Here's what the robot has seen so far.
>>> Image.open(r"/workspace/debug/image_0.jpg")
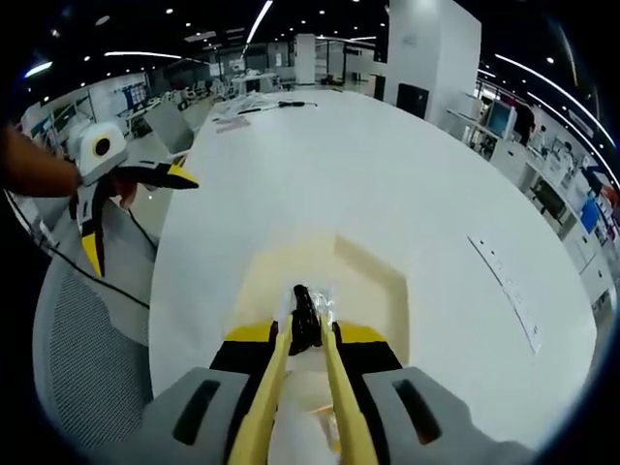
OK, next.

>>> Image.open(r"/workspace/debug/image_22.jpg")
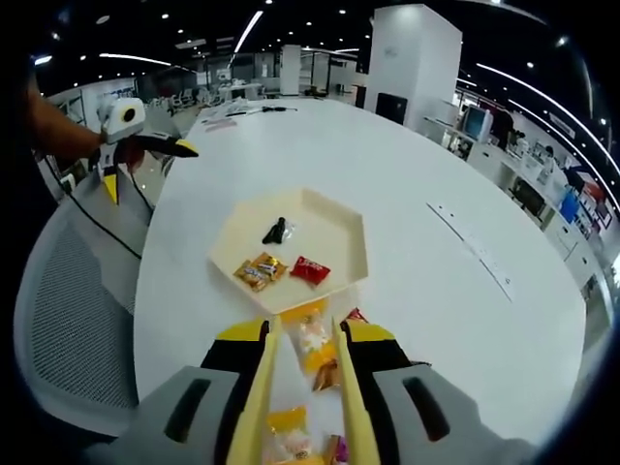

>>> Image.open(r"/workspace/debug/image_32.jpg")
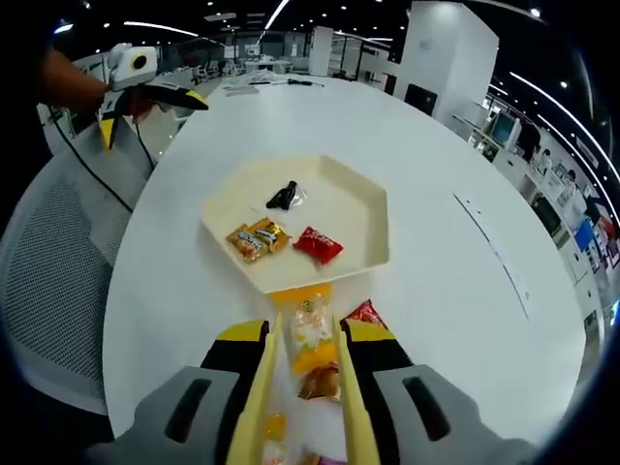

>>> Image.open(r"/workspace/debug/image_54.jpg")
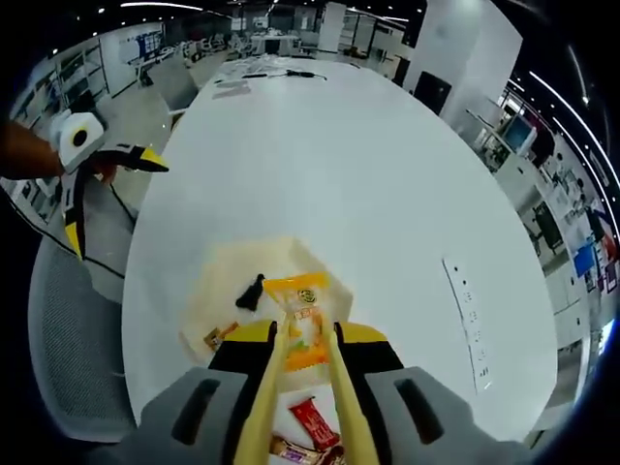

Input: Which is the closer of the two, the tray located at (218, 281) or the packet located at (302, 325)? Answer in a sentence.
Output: Measured from the camera, the closer of the tray located at (218, 281) and the packet located at (302, 325) is the packet.
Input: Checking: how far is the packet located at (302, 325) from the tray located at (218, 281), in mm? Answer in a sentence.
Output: The segment joining the packet located at (302, 325) and the tray located at (218, 281) has a length of 178 mm.
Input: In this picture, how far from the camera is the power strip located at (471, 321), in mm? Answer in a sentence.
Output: The depth of the power strip located at (471, 321) is 266 mm.
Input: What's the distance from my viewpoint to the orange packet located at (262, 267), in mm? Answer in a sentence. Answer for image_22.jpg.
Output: The range from the camera to the orange packet located at (262, 267) is 250 mm.
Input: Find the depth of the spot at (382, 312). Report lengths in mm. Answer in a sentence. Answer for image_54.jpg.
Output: The distance between the camera and the spot at (382, 312) comes out to 270 mm.
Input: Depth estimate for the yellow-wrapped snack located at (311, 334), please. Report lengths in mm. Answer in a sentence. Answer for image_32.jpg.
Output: Looking through the camera, the yellow-wrapped snack located at (311, 334) is about 145 mm away.
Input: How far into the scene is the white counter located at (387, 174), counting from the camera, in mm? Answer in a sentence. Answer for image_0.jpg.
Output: Relative to the camera, the white counter located at (387, 174) sits at a depth of 456 mm.
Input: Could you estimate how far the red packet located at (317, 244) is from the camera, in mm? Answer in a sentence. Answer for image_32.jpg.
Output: The range from the camera to the red packet located at (317, 244) is 203 mm.
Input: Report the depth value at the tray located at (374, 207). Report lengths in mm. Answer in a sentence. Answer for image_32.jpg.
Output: Along the camera's viewing axis, the tray located at (374, 207) is 248 mm out.
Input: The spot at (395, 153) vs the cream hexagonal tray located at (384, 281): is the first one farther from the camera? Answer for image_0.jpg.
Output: Yes.
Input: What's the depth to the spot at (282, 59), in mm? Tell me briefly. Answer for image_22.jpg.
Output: The spot at (282, 59) is at a depth of 4225 mm.
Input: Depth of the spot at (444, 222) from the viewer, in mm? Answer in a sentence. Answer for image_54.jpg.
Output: The distance from the camera to the spot at (444, 222) is 383 mm.
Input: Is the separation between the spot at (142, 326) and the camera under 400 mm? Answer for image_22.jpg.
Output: Yes.
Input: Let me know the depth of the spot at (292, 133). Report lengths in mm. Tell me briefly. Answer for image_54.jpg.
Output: The depth of the spot at (292, 133) is 479 mm.
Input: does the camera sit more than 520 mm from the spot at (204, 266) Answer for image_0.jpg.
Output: No.
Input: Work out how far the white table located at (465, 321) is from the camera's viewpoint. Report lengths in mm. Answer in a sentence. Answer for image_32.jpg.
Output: Measured from the camera, the white table located at (465, 321) is 170 mm away.
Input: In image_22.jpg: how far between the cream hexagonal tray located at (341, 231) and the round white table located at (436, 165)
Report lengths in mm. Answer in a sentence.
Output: The distance separating the cream hexagonal tray located at (341, 231) and the round white table located at (436, 165) is roughly 569 mm.
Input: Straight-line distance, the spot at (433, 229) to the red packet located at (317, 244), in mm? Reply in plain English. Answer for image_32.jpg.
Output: Straight-line distance, the spot at (433, 229) to the red packet located at (317, 244): 188 mm.
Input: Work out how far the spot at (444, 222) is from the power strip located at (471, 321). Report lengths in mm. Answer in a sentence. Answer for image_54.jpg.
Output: The power strip located at (471, 321) lies at a distance from the spot at (444, 222) of about 223 mm.
